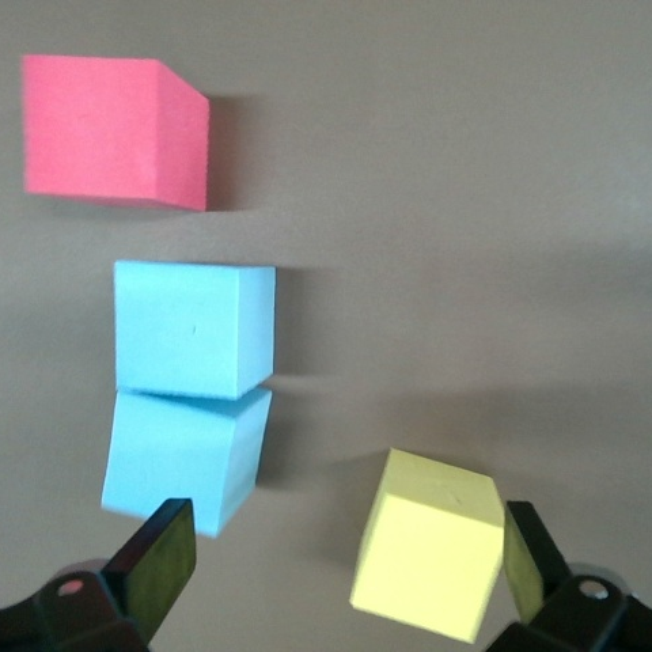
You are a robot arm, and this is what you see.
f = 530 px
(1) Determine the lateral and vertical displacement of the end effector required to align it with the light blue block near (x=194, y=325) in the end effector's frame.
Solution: left 76mm, up 58mm
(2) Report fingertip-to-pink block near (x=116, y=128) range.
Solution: about 199mm
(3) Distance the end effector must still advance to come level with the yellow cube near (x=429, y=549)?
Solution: about 82mm
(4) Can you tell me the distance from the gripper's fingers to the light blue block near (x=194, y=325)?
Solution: about 126mm
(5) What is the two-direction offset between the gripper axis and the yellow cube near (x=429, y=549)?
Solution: right 33mm, down 49mm
